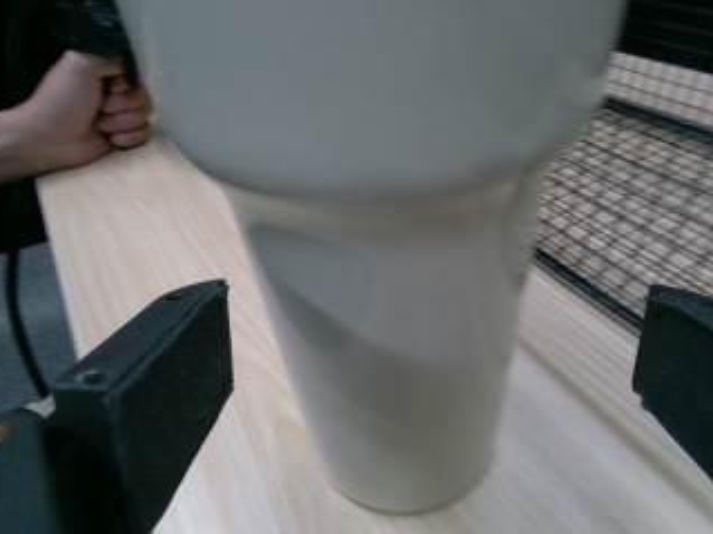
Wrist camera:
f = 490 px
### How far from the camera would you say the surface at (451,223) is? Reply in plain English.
That's 9.5 centimeters.

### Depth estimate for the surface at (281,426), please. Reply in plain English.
Around 21.0 centimeters.

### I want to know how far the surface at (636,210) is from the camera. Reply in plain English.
30.4 centimeters.

